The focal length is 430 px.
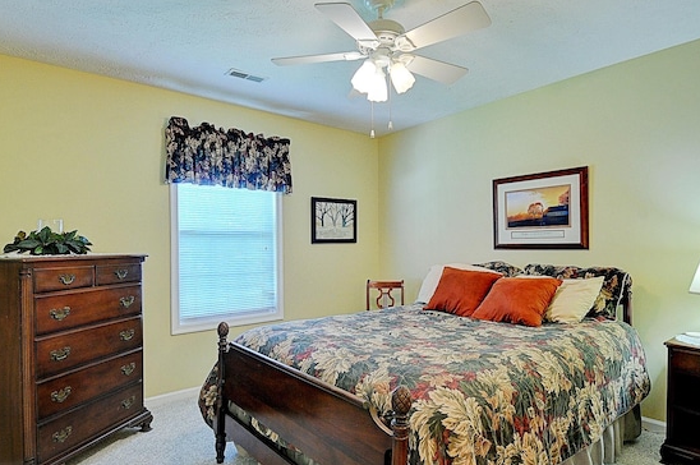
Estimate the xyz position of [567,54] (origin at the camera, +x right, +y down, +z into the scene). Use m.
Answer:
(1.49, -1.22, 2.96)

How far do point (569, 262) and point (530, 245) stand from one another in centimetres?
33

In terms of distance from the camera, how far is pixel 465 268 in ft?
11.9

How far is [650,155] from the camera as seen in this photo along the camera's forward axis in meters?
3.00

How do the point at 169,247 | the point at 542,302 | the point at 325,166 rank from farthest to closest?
the point at 325,166, the point at 169,247, the point at 542,302

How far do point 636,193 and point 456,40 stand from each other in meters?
1.69

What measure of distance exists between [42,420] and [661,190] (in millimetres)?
4056

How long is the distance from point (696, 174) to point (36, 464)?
4.25 metres

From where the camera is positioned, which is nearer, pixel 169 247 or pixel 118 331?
pixel 118 331

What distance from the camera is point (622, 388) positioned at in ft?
8.10

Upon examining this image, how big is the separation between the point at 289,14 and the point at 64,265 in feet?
6.26

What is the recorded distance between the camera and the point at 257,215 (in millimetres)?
4153

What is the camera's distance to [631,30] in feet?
8.62

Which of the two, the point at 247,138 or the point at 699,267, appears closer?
the point at 699,267

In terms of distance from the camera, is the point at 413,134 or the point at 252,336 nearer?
the point at 252,336

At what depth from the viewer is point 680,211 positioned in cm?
286

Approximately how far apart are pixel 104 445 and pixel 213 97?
9.19ft

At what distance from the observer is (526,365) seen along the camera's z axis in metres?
1.93

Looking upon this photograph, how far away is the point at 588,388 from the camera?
2165 millimetres

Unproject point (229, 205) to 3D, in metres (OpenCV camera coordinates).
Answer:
(-1.13, -0.25, 3.95)

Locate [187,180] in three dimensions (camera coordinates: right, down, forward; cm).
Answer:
(-137, -43, 357)

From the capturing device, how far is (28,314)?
221 cm

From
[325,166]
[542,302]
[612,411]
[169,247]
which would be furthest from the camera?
[325,166]
